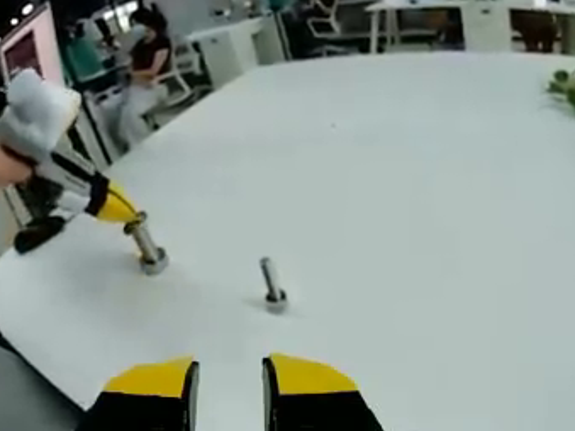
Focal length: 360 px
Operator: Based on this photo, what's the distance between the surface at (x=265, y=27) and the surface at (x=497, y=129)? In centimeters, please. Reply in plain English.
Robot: Estimated: 407 centimetres.
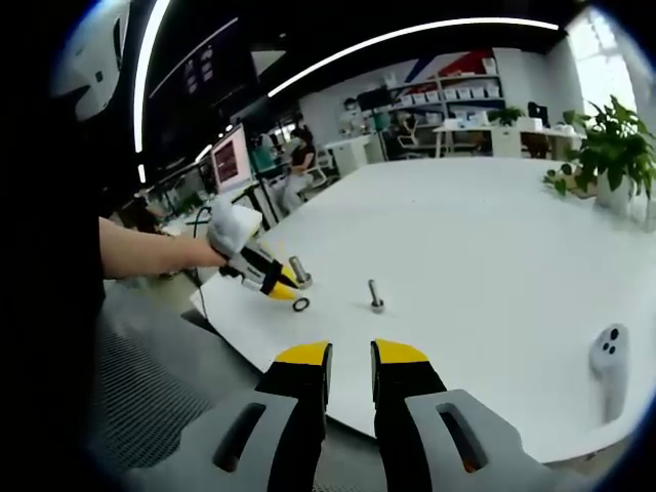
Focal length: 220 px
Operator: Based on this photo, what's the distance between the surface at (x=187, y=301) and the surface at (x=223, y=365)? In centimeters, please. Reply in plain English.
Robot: Estimated: 238 centimetres.
